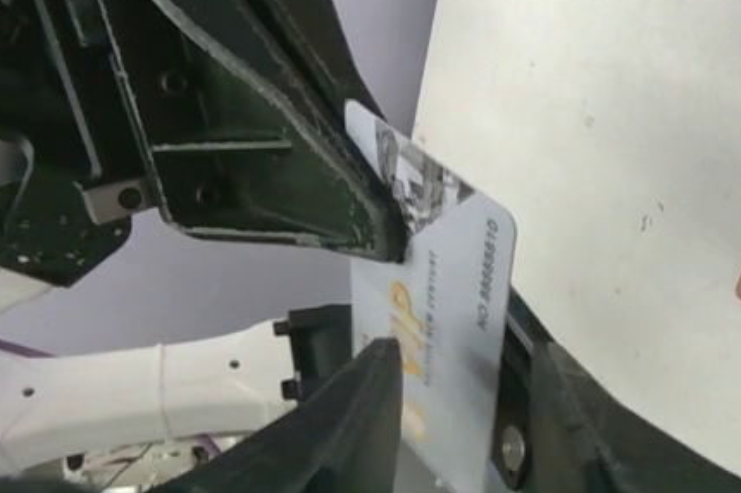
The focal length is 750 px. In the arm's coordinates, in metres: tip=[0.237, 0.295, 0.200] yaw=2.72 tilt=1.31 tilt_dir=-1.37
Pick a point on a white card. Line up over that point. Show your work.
White card: at (431, 299)
Spot straight below the gripper: (469, 353)
Offset right in the image ≈ -0.008 m
Offset up in the image ≈ 0.011 m
Image right, in the arm's axes = (cos(yaw), sin(yaw)) = (cos(2.72), sin(2.72)) = (-0.912, 0.409)
Image up, in the arm's axes = (-sin(yaw), cos(yaw)) = (-0.409, -0.912)
Move = offset right * image right + offset up * image up = -0.008 * (-0.912, 0.409) + 0.011 * (-0.409, -0.912) = (0.003, -0.013) m
Goal = tip + move = (0.237, 0.295) + (0.003, -0.013) = (0.240, 0.282) m
Length of the move = sqrt(0.003^2 + (-0.013)^2) = 0.013 m
Lined up to begin with (within 0.02 m)? 0.013 < 0.02, so yes
